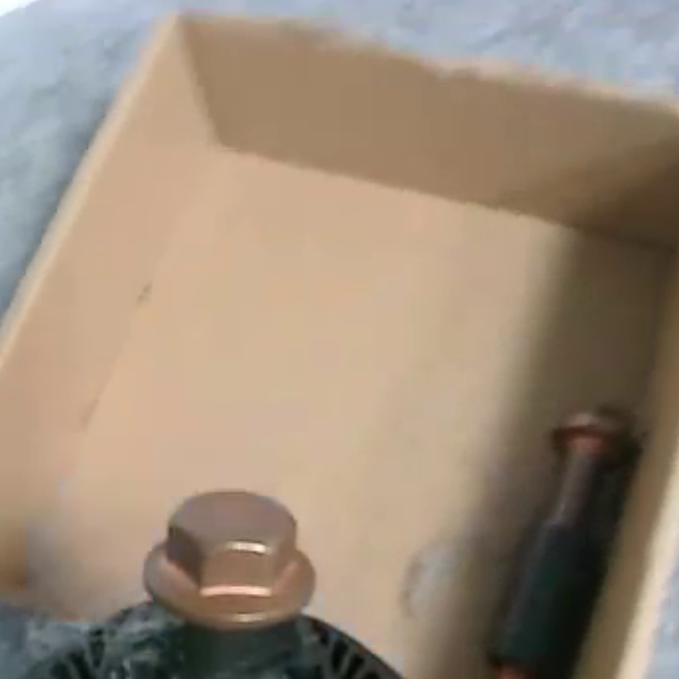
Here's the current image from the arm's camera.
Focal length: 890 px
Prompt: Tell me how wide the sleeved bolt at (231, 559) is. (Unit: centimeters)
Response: 1.9 centimeters

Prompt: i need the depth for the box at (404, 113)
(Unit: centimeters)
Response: 23.8 centimeters

